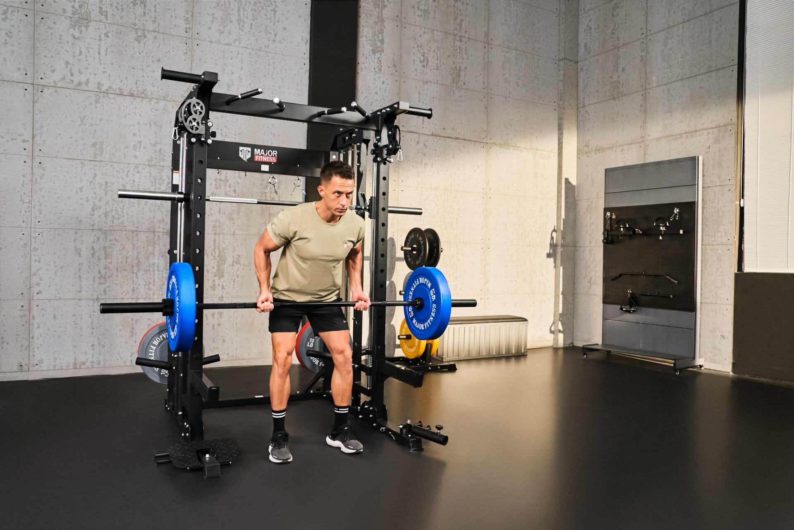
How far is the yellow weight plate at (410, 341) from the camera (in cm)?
565.2
